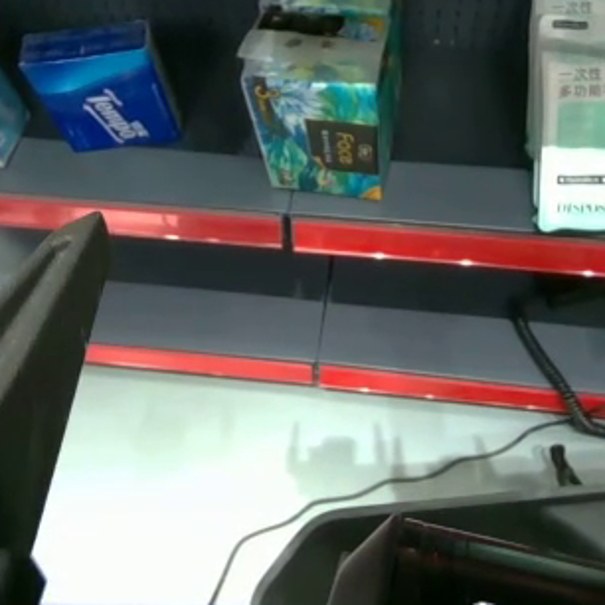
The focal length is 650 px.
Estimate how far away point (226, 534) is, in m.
1.114
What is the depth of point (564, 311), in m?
1.078
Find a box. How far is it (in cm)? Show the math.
Location: (93, 68)
Edges: (40, 96), (165, 80)
Size in the image = √((165 − 40)² + (96 − 80)²) = 126 px
True size ≈ 14.6 cm
Depth = focal length × true size ÷ size in the image = 650 × 14.6 ÷ 126 = 75.3 cm
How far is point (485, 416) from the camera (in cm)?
113.3
